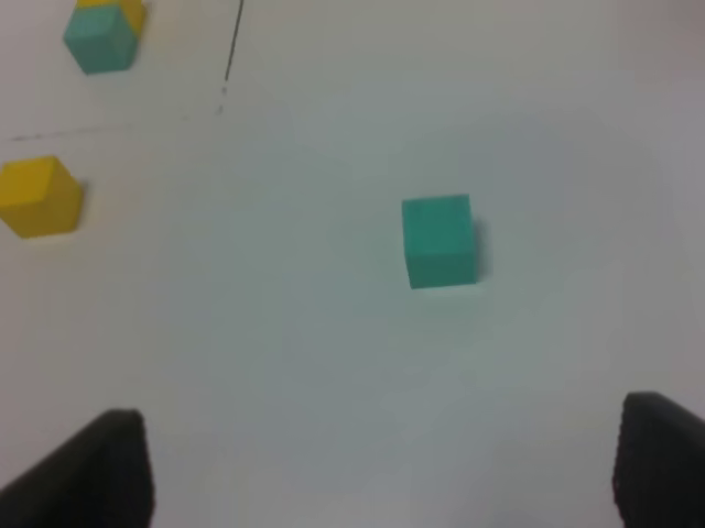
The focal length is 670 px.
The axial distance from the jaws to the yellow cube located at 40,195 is 0.337 m.
